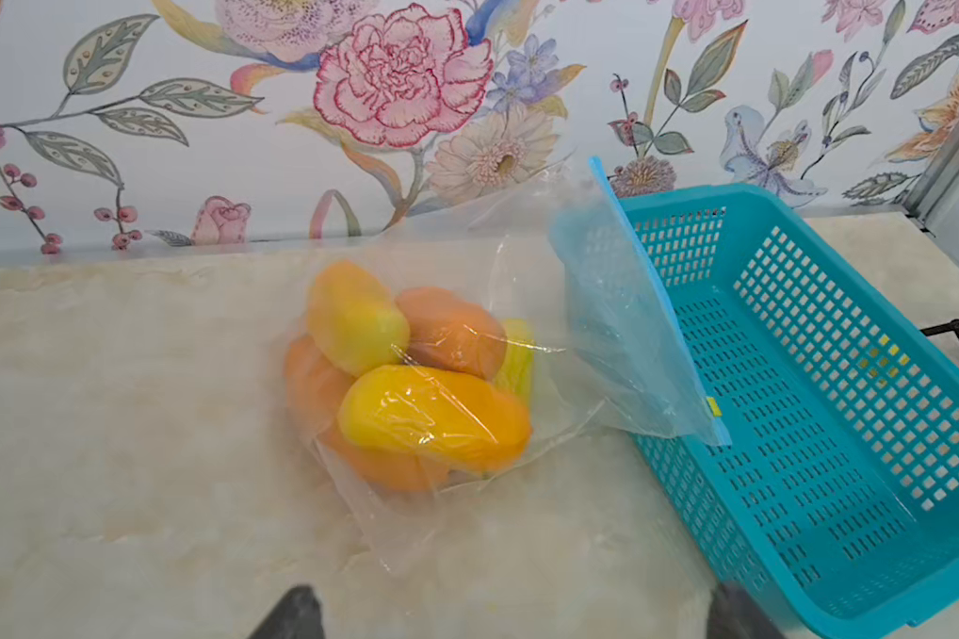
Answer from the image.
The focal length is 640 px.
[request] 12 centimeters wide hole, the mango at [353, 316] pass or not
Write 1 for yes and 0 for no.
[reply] 1
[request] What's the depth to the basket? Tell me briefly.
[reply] It's 52.0 centimeters away.
